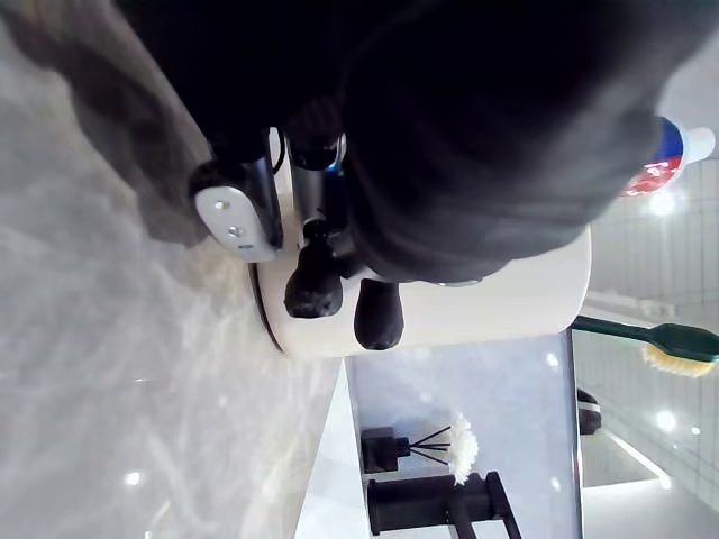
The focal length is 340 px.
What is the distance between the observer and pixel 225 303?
0.106 meters

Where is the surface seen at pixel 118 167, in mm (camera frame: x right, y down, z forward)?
(-48, -23, 66)

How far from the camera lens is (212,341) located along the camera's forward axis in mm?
96

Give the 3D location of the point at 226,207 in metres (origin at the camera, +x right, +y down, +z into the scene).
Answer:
(-0.038, -0.021, 0.090)

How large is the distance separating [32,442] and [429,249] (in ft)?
0.227

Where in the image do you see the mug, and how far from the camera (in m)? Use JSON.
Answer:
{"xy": [483, 303], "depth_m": 0.156}

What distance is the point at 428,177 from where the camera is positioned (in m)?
0.055

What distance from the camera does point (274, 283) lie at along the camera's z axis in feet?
0.514

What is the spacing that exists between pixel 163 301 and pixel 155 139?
0.037 meters

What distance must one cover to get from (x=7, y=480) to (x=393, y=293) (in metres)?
0.099

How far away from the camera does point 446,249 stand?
6.9cm

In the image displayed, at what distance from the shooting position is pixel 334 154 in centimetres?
9.5

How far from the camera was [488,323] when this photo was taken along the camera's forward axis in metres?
0.159

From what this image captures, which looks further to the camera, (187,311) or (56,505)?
(187,311)

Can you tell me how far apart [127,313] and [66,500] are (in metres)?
0.031

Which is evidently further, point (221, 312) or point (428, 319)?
point (428, 319)

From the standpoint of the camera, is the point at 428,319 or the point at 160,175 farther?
the point at 428,319

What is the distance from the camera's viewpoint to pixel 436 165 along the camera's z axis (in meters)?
0.053
